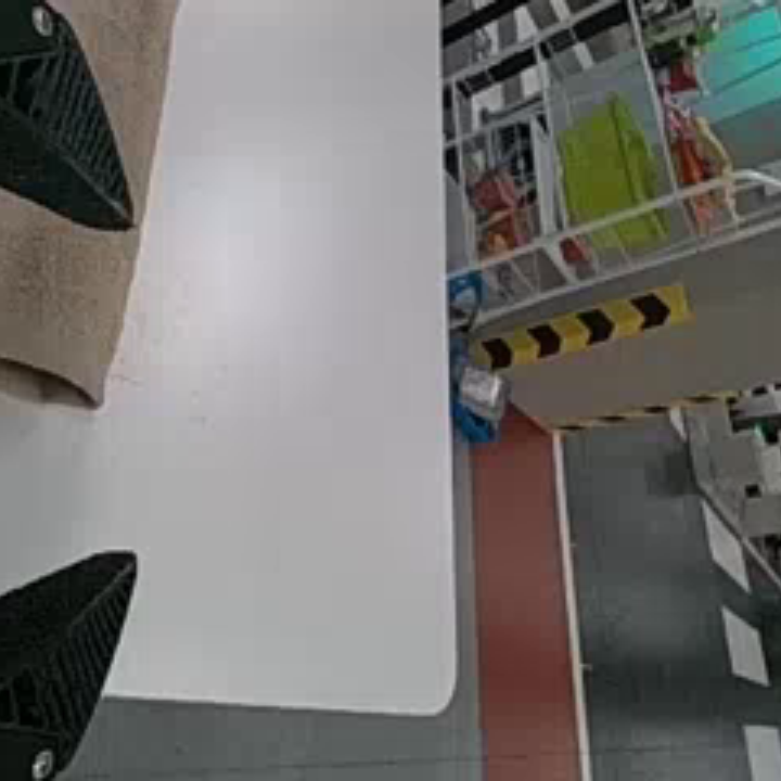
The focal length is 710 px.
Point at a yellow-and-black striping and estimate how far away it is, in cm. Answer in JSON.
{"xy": [642, 314], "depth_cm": 237.8}
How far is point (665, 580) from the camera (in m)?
4.568
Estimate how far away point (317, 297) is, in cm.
48.9
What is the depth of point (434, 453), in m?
0.577
